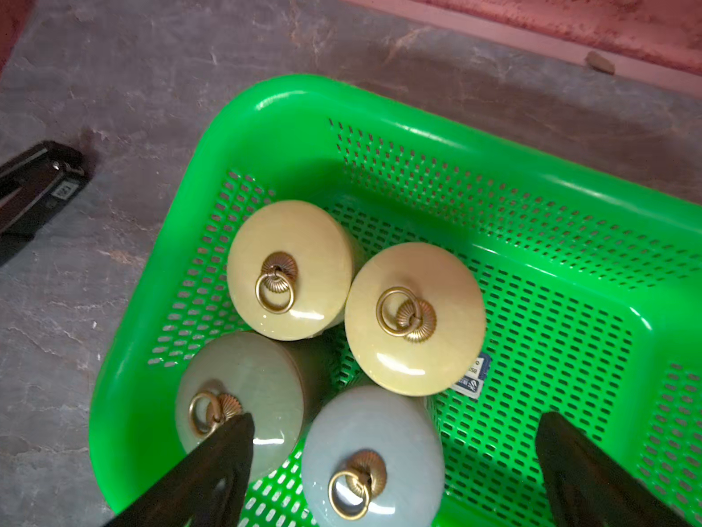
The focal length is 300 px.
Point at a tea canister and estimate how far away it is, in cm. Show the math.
Position in the image: (295, 258)
Endpoints: (268, 336), (313, 205)
Apparent size = √((313 − 268)² + (336 − 205)²) = 139 px
Real size ≈ 7.9 cm
Depth = focal length × real size ÷ apparent size = 300 × 7.9 ÷ 139 = 17.1 cm
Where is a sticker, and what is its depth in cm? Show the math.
Position in the image: (471, 386)
Endpoints: (463, 394), (491, 361)
Apparent size = √((491 − 463)² + (394 − 361)²) = 43 px
Real size ≈ 3.4 cm
Depth = focal length × real size ÷ apparent size = 300 × 3.4 ÷ 43 = 23.7 cm
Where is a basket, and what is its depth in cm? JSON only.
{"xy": [655, 306], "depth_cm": 22.0}
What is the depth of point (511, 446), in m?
0.24
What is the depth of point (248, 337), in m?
0.18
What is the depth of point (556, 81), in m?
0.27
